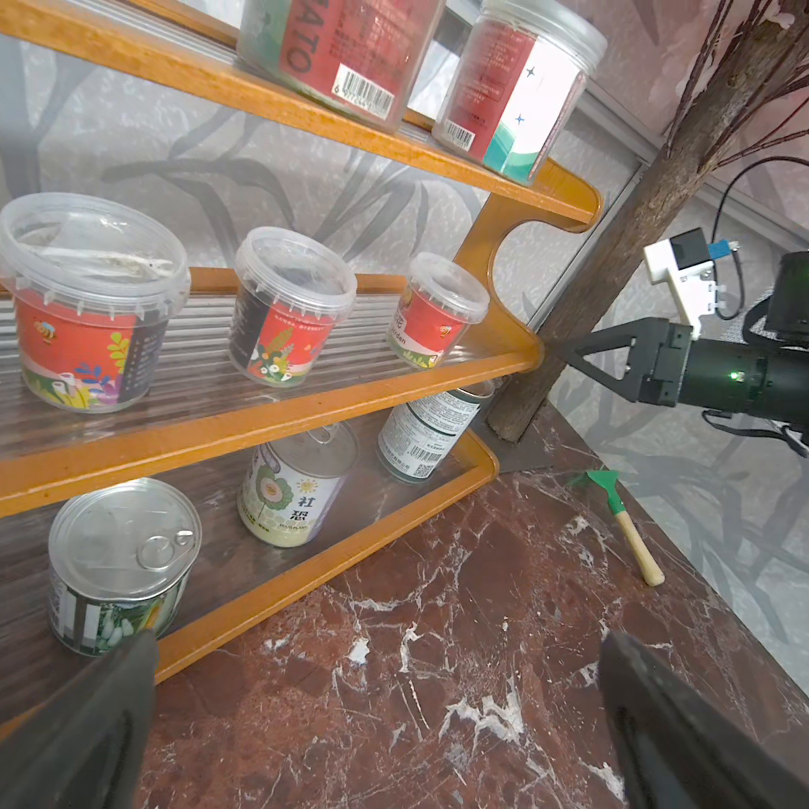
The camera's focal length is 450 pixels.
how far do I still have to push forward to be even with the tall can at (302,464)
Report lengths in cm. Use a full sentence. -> Counting only the direction the gripper points, the tall can at (302,464) is ahead of the jaw tips by 20.3 cm.
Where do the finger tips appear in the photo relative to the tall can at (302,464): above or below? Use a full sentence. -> The finger tips appear below the tall can at (302,464) in the photo.
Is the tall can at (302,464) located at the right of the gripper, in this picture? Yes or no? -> No.
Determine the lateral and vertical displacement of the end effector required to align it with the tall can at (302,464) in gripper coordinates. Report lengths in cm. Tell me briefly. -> You'd move 5.0 cm to the left and 9.2 cm down.
